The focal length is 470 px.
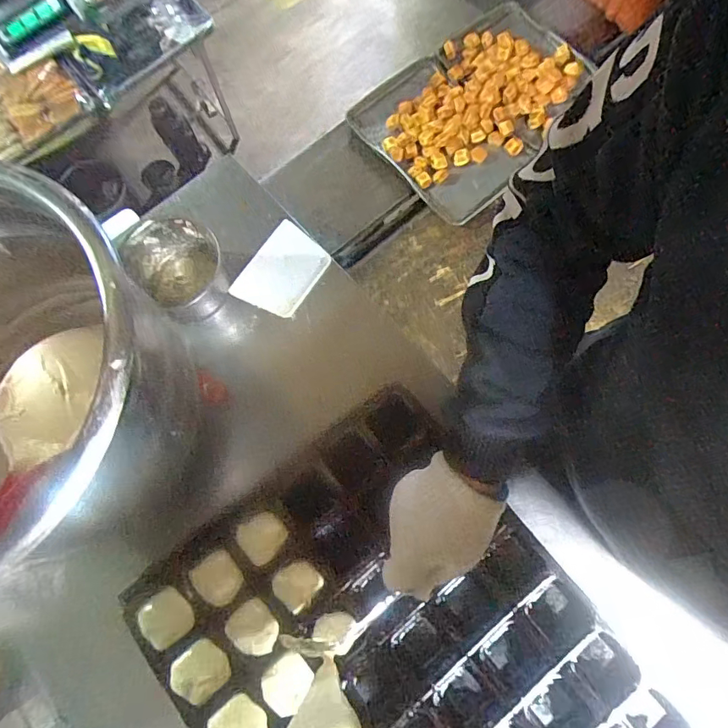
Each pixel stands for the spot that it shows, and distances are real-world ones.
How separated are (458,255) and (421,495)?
110.3cm

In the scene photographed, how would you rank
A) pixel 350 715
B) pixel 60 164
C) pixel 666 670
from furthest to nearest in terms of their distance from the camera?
pixel 60 164 → pixel 666 670 → pixel 350 715

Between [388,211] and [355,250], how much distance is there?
6.86 inches

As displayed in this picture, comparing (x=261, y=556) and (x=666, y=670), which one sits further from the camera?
(x=666, y=670)

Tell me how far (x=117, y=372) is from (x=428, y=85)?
5.227 ft

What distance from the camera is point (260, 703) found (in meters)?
0.48

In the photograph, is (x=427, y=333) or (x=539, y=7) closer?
(x=427, y=333)

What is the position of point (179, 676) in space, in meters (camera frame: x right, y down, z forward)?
(-0.187, 0.318, 0.482)

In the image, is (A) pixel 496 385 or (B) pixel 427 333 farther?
(B) pixel 427 333

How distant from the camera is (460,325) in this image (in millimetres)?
1369

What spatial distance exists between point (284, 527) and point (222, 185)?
481 mm

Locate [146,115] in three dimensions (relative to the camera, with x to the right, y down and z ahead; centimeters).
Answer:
(-86.3, -98.3, 187.6)

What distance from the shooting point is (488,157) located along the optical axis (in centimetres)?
149.9

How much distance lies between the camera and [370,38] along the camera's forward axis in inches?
87.18

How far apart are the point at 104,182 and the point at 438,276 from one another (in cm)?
148.5

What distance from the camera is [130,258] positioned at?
607 mm

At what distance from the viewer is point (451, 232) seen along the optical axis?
143.0 cm

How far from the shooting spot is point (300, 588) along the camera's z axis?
508 mm

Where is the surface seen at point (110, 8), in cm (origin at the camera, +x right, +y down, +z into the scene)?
(-85.4, -119.6, 159.7)

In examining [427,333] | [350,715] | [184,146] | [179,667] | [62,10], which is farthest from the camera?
[184,146]

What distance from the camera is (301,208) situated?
1442mm

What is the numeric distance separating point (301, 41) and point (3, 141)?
136.7 cm

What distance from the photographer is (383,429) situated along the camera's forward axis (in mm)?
546
